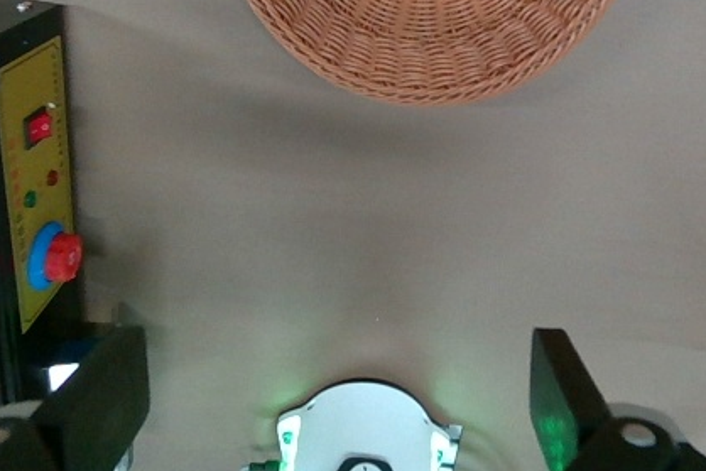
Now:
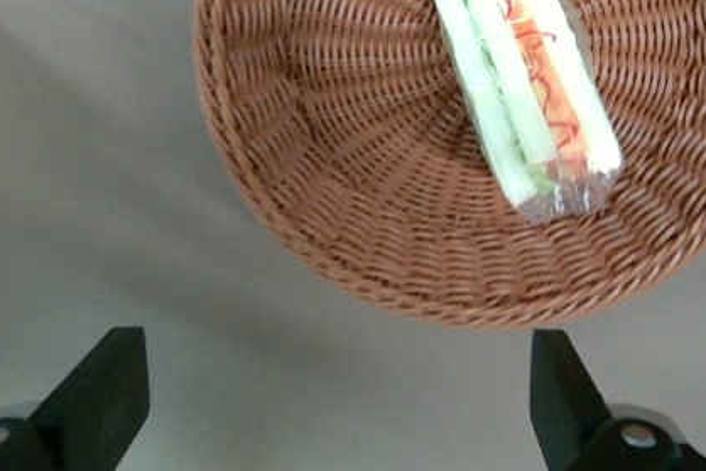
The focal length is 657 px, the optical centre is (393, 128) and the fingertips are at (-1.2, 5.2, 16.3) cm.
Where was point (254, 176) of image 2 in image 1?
[304, 45]
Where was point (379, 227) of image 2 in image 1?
[402, 55]
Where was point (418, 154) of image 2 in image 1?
out of view
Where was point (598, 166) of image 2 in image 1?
out of view
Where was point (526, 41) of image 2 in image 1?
out of view
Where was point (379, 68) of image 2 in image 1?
out of view
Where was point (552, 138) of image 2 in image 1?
out of view
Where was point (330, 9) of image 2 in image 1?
out of view
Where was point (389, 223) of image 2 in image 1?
[408, 51]
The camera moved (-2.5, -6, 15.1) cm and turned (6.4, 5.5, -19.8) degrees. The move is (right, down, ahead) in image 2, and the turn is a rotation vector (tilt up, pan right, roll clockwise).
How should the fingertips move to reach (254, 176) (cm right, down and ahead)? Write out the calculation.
Match in image 1: (304, 45)
Lens distortion: small
With the camera's turn undone = (304, 45) rotated by (-6.4, -5.5, 19.8) degrees = (262, 81)
Disparity in y = 81 - 176 = -95 px
Pixels from centre = 81 - 128 = -47 px
Depth = (focal length * move down - pixels from centre * move ahead) / disparity = (657 * (-6) - (-47) * 15.1) / (-95) = (-3942 - (-709.7)) / (-95) = -3232.3 / (-95) = 34.0 cm
Right of the camera = (x - centre x) * depth / focal length = (254 - 393) * 34.0 / 657 = -7.2 cm
Down from the camera = (y - centre y) * depth / focal length = (176 - 128) * 34.0 / 657 = 2.5 cm
Offset = (right, down, depth) - fingertips = (-7.2, 2.5, 34.0) - (-1.2, 5.2, 16.3) = (-6.0, -2.7, 17.7) cm
Would closing now pinch that exact spot? no
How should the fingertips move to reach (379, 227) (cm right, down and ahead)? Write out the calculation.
Match in image 1: (402, 55)
Lens distortion: small
With the camera's turn undone = (402, 55) rotated by (-6.4, -5.5, 19.8) degrees = (352, 124)
Disparity in y = 124 - 227 = -103 px
Pixels from centre = 124 - 128 = -4 px
Depth = (focal length * move down - pixels from centre * move ahead) / disparity = (657 * (-6) - (-4) * 15.1) / (-103) = (-3942 - (-60.4)) / (-103) = -3881.6 / (-103) = 37.7 cm
Right of the camera = (x - centre x) * depth / focal length = (379 - 393) * 37.7 / 657 = -0.8 cm
Down from the camera = (y - centre y) * depth / focal length = (227 - 128) * 37.7 / 657 = 5.7 cm
Offset = (right, down, depth) - fingertips = (-0.8, 5.7, 37.7) - (-1.2, 5.2, 16.3) = (0.4, 0.5, 21.4) cm
Would closing now pinch that exact spot? no
